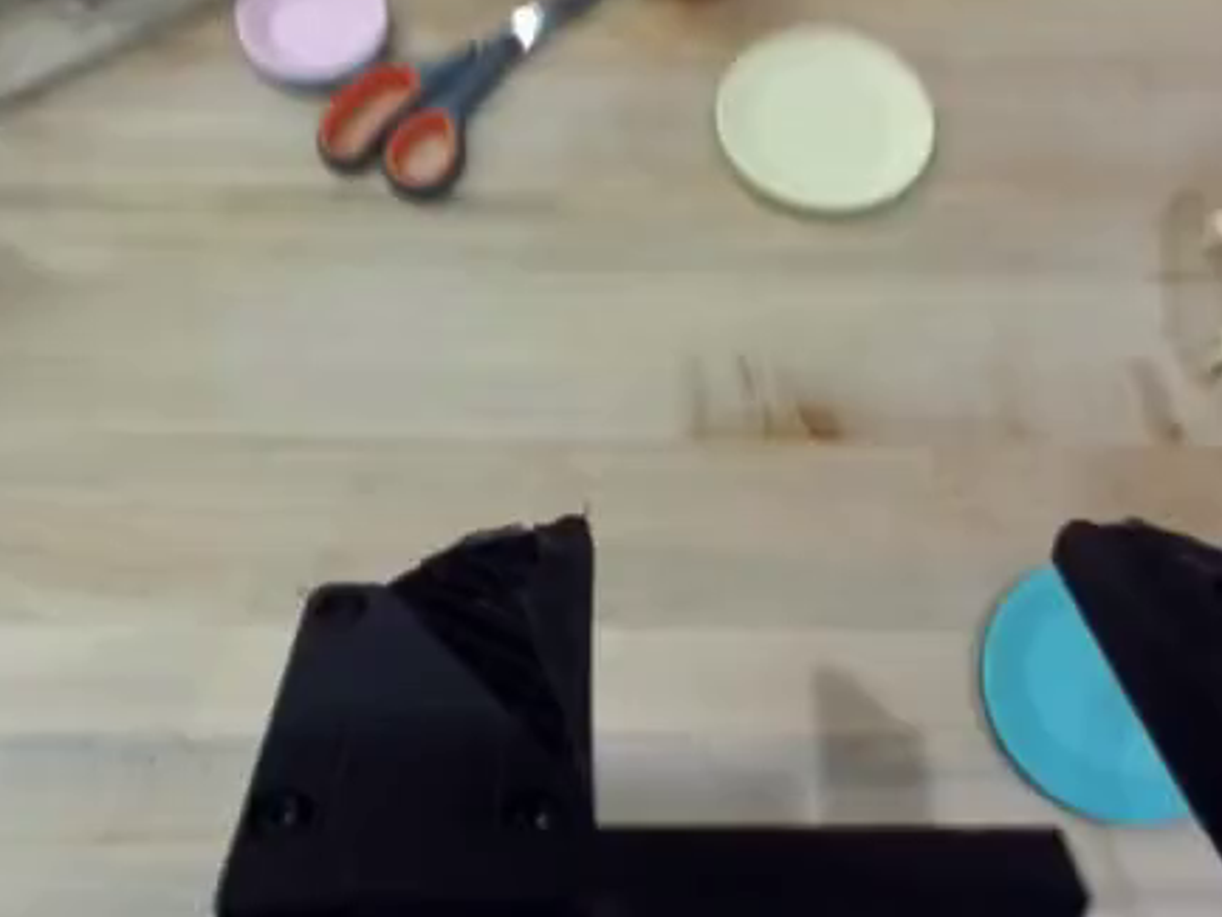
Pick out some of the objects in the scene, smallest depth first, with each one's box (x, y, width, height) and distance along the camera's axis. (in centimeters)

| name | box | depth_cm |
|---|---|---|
| light blue plate | [979, 564, 212, 260] | 44.6 |
| cream plate | [717, 25, 217, 189] | 54.8 |

